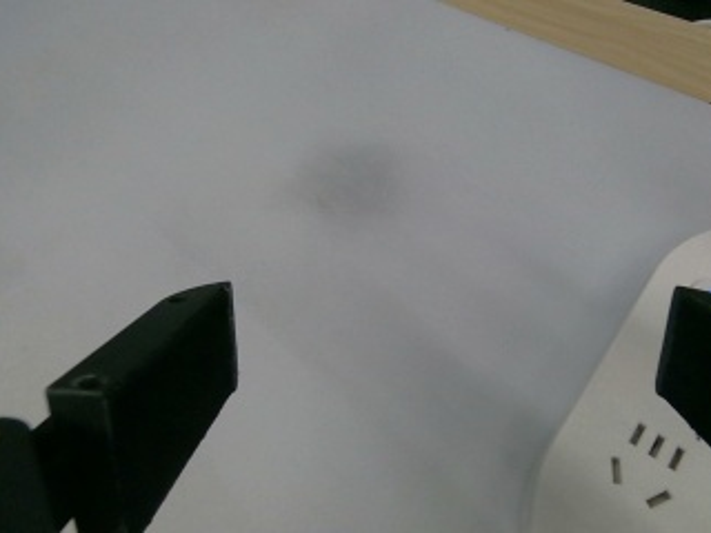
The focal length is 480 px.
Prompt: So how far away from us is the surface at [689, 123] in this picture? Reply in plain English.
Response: In this image, the depth of the surface at [689, 123] is roughly 9.9 inches.

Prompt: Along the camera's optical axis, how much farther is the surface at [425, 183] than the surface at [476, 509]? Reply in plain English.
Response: The surface at [425, 183] is farther from the camera than the surface at [476, 509] by 3.3 inches.

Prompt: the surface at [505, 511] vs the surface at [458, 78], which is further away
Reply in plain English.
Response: Measured from the camera, the farther of the surface at [505, 511] and the surface at [458, 78] is the surface at [458, 78].

